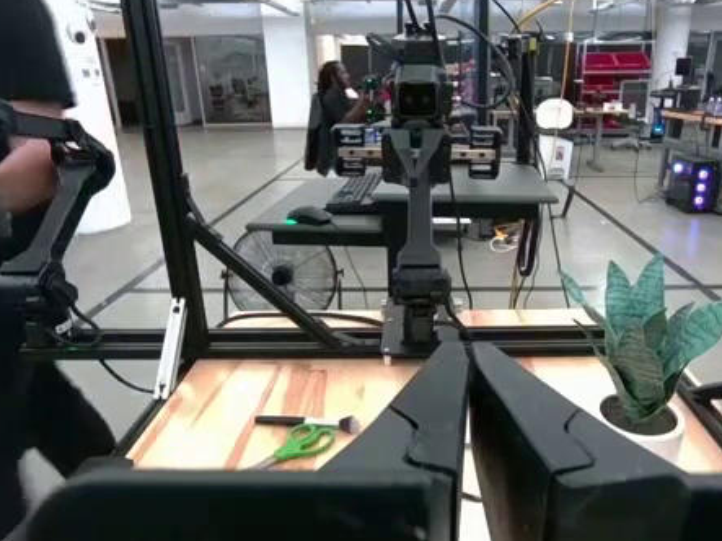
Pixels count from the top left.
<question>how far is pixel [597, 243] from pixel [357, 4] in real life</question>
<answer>~3.09 m</answer>
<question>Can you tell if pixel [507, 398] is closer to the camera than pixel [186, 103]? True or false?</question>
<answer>true</answer>
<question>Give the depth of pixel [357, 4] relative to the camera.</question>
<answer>~4.91 m</answer>
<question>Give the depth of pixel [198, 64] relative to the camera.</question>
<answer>~5.33 m</answer>
